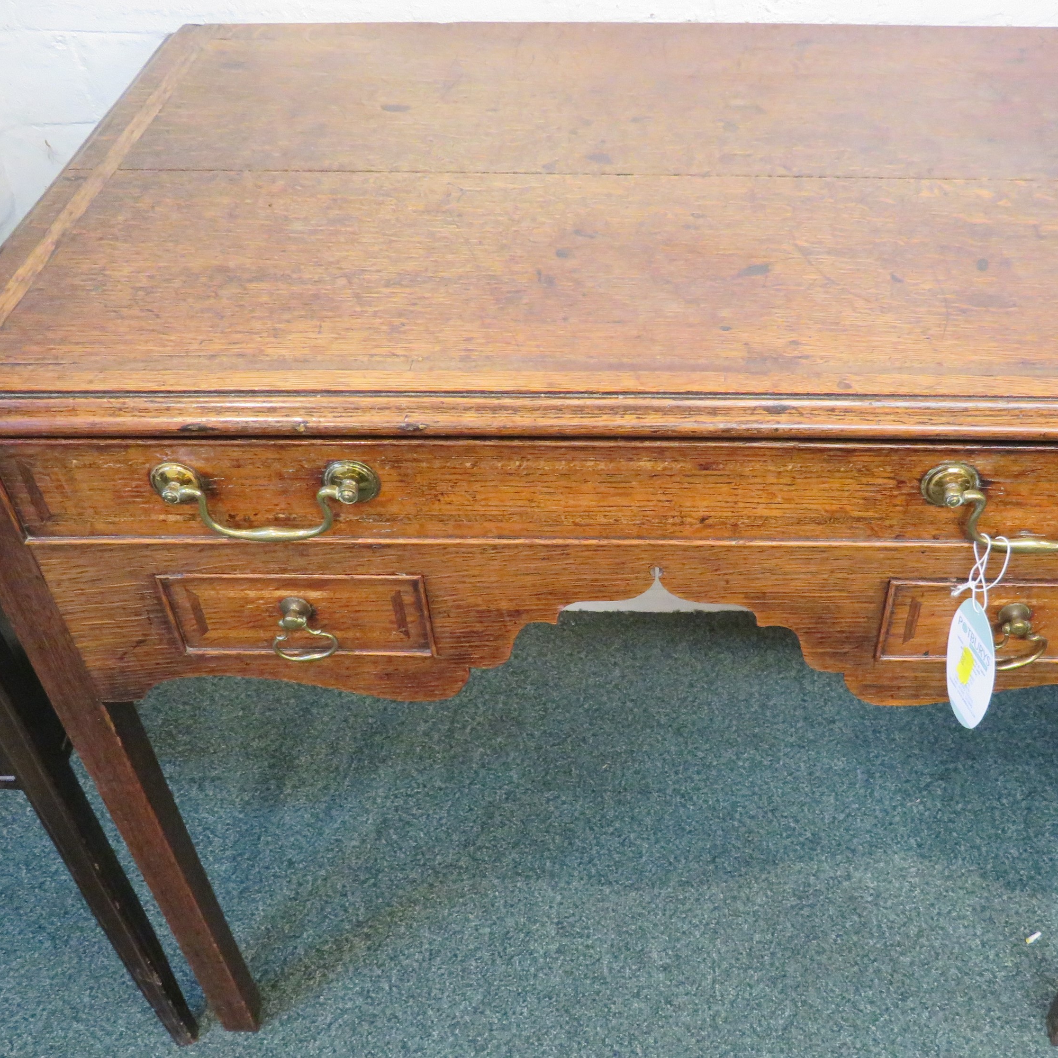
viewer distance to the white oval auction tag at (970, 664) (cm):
84.0
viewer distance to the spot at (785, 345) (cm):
79.3
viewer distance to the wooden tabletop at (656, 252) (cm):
86.5
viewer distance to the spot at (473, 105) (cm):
101.8
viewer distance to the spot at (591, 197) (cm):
91.9
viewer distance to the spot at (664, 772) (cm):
133.5
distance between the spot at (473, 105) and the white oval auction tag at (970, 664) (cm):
51.4
